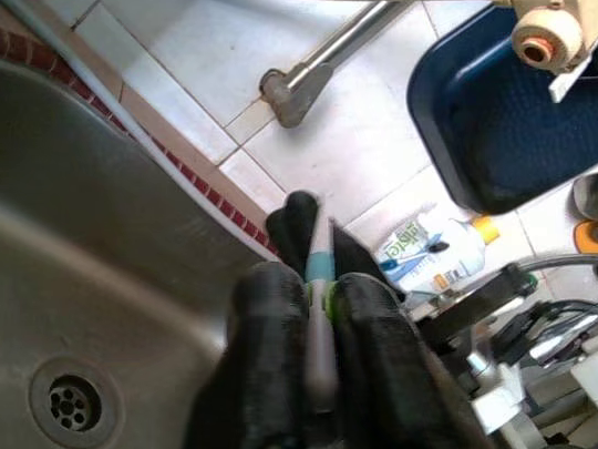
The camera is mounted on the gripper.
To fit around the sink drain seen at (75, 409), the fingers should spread 83 millimeters.
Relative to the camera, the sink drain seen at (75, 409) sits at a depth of 379 millimeters.
